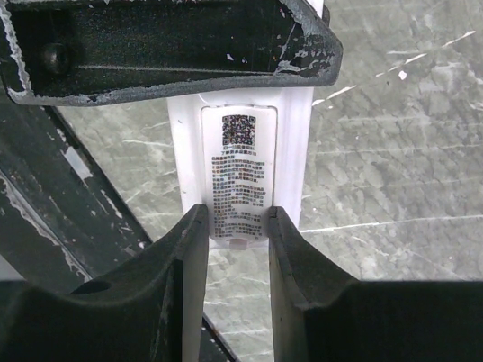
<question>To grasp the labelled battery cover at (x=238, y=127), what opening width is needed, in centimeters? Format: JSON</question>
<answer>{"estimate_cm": 2.4}</answer>
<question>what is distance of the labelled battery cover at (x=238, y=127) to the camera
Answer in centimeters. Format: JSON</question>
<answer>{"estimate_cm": 13.0}</answer>
